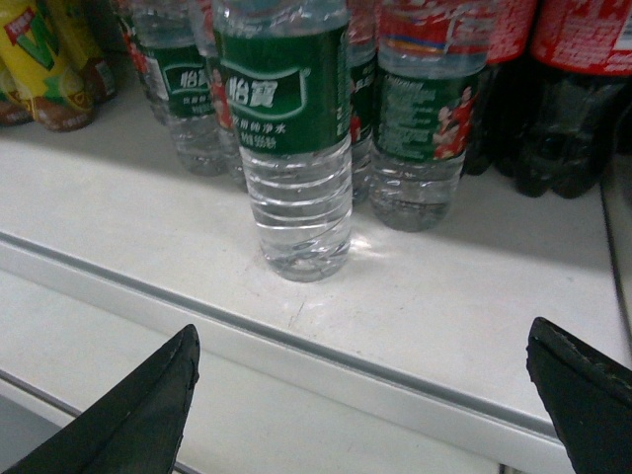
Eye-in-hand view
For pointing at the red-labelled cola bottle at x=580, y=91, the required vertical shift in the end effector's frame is up.
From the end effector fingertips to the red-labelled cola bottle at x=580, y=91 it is 24 centimetres.
